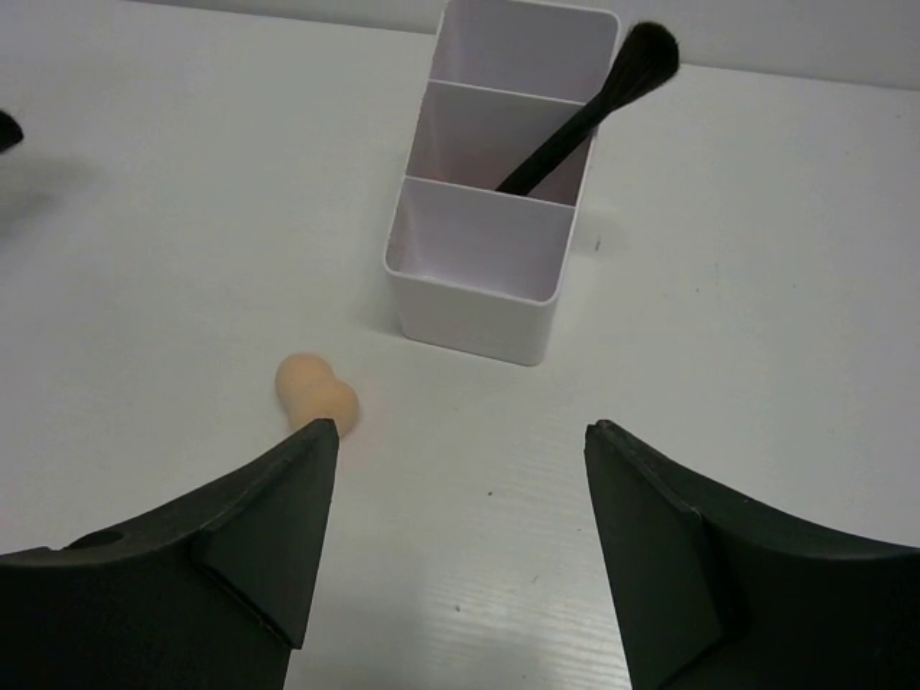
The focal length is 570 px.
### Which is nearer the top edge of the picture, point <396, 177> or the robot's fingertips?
point <396, 177>

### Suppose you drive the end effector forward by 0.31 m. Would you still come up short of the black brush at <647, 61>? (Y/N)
N

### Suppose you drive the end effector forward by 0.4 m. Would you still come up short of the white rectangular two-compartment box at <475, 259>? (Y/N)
N

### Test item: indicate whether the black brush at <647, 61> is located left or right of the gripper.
right

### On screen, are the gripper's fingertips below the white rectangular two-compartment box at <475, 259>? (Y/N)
Y

